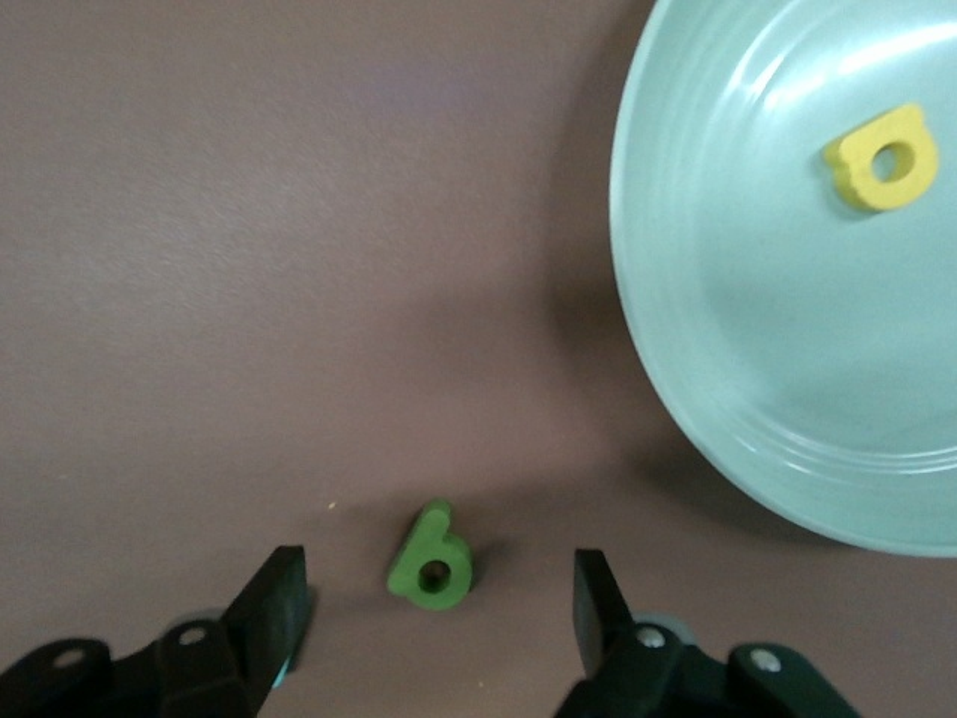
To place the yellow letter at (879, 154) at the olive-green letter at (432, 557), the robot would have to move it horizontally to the left in the image.
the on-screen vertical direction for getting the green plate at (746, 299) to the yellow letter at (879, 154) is up
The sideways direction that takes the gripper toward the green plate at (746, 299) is right.
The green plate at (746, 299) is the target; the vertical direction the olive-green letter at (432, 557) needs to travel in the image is up.
